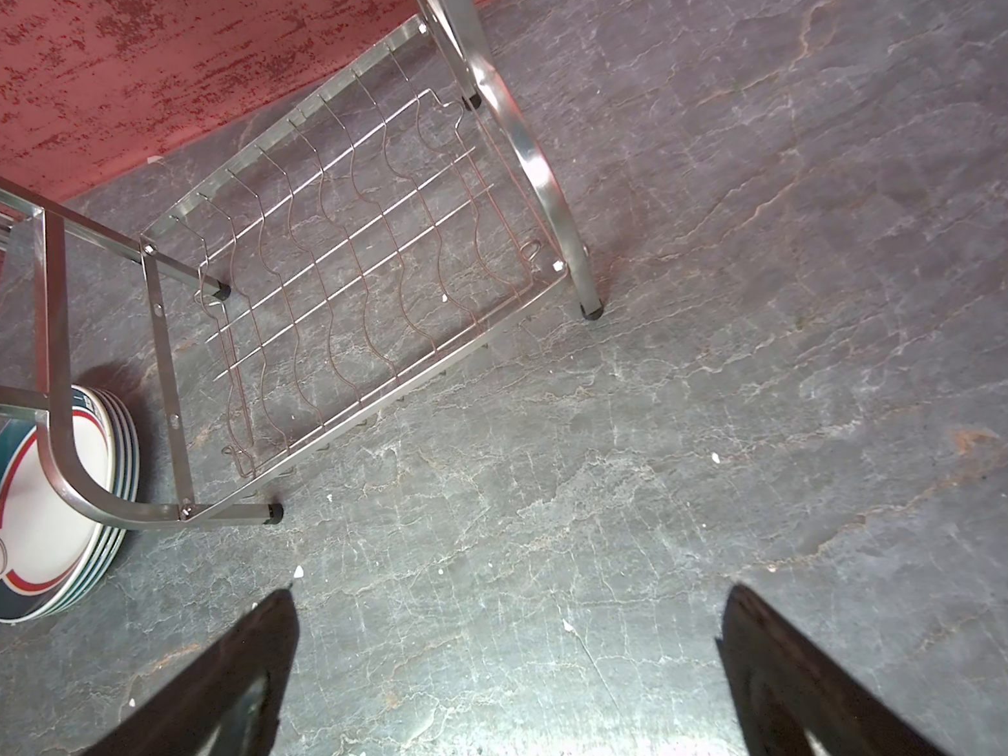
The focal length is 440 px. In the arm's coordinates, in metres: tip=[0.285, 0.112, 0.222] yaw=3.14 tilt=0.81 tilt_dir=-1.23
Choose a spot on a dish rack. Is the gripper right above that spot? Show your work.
Dish rack: pixel (301, 343)
Going straight down, the gripper lands at: (612, 548)
Offset right in the image ~ -0.273 m
Offset up in the image ~ 0.161 m
Image right, in the arm's axes = (cos(yaw), sin(yaw)) = (cos(3.14), sin(3.14)) = (-1.000, 0.002)
Image up, in the arm's axes = (-sin(yaw), cos(yaw)) = (-0.002, -1.000)
Move = offset right * image right + offset up * image up = -0.273 * (-1.000, 0.002) + 0.161 * (-0.002, -1.000) = (0.273, -0.162) m
New position = tip + move = (0.285, 0.112) + (0.273, -0.162) = (0.558, -0.050) m
Length of the move = sqrt(0.273**2 + (-0.162)**2) = 0.317 m
Lined up (within 0.02 m)? 0.317 >= 0.02, so no
